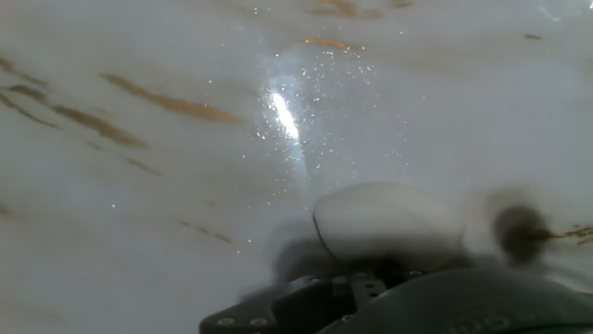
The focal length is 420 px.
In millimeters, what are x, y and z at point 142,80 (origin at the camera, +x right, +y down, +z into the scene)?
(-82, -45, 215)

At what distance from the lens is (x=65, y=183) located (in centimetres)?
21.3

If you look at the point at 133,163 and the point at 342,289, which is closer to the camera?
the point at 342,289

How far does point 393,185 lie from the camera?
21.3 centimetres

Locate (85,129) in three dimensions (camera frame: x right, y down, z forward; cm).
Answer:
(-11.0, -2.0, 21.4)

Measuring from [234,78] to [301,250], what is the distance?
95 mm

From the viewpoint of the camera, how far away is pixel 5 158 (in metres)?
0.21

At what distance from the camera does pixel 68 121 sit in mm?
214

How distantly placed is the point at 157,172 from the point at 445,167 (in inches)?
5.80

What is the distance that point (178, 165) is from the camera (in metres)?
0.21

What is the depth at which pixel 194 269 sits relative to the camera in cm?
21.3

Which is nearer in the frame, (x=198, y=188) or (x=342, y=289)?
(x=342, y=289)

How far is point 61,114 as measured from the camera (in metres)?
0.21

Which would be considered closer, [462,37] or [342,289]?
[342,289]

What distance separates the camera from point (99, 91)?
0.704 feet

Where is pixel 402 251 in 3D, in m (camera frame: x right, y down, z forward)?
(0.048, 0.040, 0.202)

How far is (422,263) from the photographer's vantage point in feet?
0.67

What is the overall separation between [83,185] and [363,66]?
155 mm

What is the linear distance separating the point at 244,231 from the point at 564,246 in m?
0.17

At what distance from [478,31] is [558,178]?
0.284 ft

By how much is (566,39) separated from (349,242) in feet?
0.51
